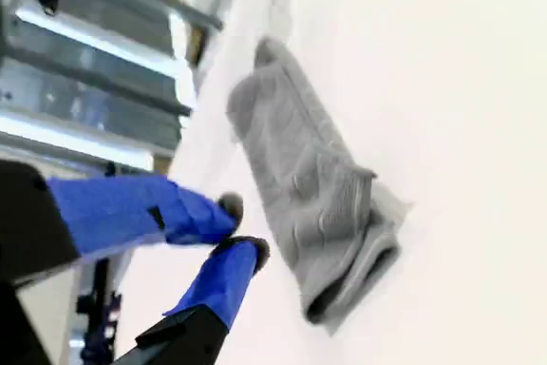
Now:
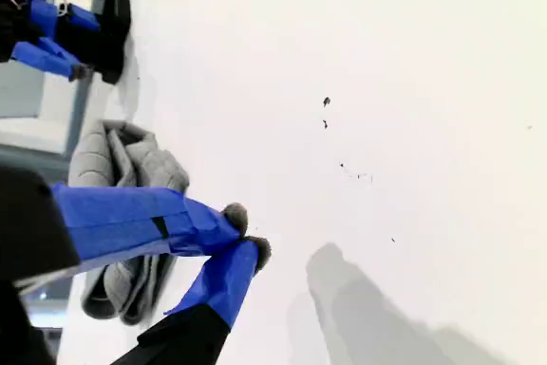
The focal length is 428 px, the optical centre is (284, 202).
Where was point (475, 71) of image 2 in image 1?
out of view
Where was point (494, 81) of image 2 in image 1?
out of view
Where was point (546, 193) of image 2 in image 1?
out of view
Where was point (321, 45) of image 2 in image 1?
out of view
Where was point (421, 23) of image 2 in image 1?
out of view
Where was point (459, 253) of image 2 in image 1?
out of view
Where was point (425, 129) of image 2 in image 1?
out of view
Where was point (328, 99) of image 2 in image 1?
out of view
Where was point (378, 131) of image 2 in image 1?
out of view
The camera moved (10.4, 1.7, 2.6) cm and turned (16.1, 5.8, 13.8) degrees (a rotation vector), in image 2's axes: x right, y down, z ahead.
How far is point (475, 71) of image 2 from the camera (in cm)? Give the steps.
In image 1: out of view, so can't triangulate
Estimated depth ≈ 11.0 cm
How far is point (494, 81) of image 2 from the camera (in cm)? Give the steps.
In image 1: out of view, so can't triangulate
Estimated depth ≈ 10.5 cm
